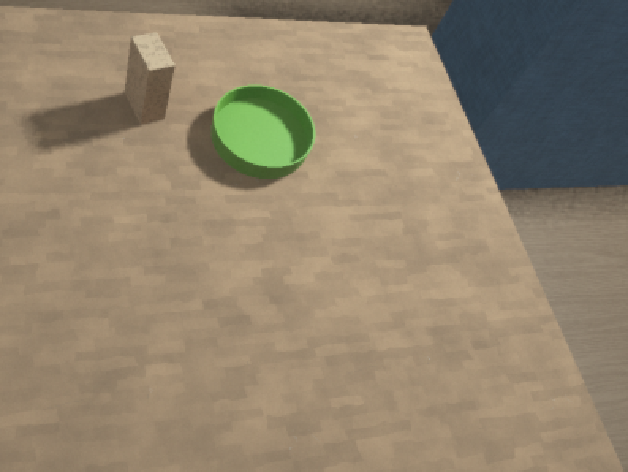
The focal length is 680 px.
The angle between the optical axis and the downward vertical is 35°.
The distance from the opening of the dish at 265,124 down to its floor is 2.0 cm.
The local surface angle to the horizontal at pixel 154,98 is 90°.
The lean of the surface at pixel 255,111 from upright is 90°.
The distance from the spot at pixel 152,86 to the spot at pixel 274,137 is 15.3 cm.
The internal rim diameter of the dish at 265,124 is 11.0 cm.
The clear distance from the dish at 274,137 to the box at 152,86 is 5.1 cm.
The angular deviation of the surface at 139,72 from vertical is 1°.
